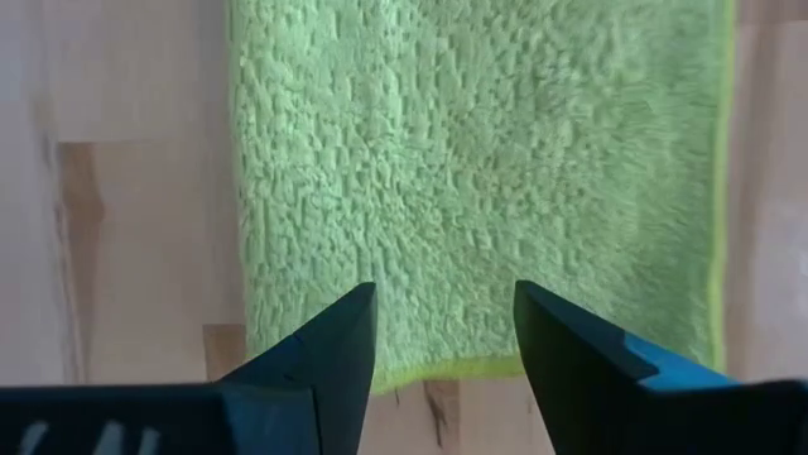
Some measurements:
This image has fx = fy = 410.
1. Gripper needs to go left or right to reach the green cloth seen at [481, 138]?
right
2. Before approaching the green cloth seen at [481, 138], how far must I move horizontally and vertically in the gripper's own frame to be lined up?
right by 1.3 centimeters, then up by 3.8 centimeters
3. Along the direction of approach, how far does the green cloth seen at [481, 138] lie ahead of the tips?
3.2 centimeters
